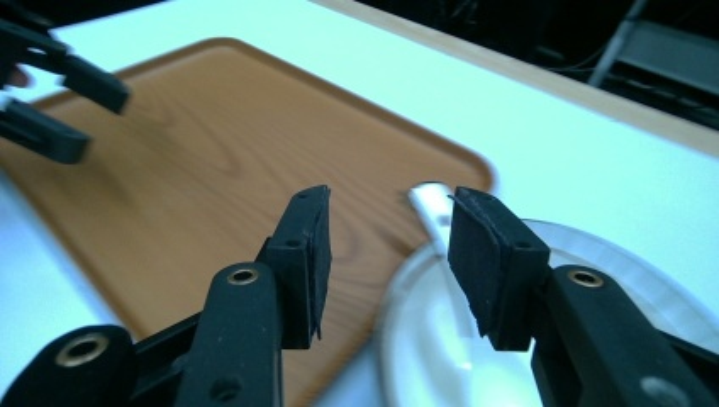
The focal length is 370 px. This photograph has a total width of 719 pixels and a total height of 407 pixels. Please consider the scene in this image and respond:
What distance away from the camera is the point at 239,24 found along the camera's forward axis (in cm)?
48.8

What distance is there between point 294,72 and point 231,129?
0.109 m

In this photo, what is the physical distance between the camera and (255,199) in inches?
11.15

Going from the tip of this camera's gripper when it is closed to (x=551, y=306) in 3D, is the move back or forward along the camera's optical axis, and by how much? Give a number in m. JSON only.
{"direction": "back", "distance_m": 0.044}

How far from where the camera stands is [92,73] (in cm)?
24.7

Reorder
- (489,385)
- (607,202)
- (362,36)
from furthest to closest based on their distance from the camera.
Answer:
(362,36) > (607,202) > (489,385)

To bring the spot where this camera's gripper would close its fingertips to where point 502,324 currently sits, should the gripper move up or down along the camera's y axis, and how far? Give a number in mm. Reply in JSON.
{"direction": "down", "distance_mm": 19}

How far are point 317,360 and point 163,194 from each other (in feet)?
0.584

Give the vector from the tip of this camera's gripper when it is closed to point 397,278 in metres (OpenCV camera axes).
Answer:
(0.013, 0.036, 0.097)

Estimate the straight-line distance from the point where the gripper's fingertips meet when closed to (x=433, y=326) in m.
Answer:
0.113

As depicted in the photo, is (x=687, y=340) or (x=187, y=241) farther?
(x=187, y=241)

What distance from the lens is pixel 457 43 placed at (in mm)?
477

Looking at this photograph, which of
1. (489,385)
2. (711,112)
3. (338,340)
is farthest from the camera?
(711,112)

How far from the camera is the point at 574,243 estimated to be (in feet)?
0.754

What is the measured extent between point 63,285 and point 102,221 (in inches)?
2.02

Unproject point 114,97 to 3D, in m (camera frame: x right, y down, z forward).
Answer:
(-0.172, -0.074, 0.257)

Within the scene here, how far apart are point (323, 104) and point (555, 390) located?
1.118 feet

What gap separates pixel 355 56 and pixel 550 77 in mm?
242

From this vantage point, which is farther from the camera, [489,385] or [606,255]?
[606,255]

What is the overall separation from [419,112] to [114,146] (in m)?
0.281

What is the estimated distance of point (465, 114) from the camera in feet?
1.202

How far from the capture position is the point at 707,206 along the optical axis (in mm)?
291

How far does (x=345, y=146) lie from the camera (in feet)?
1.075

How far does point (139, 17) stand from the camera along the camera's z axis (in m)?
0.490

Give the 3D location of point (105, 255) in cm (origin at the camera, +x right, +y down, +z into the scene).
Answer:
(-16.9, 3.5, 24.5)

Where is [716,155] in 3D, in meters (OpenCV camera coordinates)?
(0.350, -0.047, 0.359)
